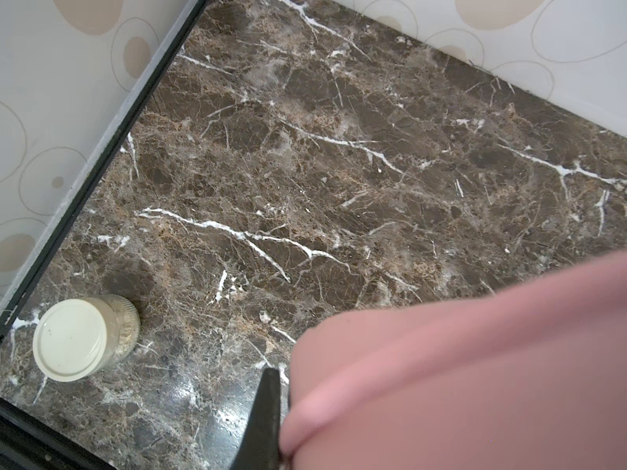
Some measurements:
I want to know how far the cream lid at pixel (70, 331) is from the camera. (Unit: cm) 28.0
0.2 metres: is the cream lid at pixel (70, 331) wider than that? no
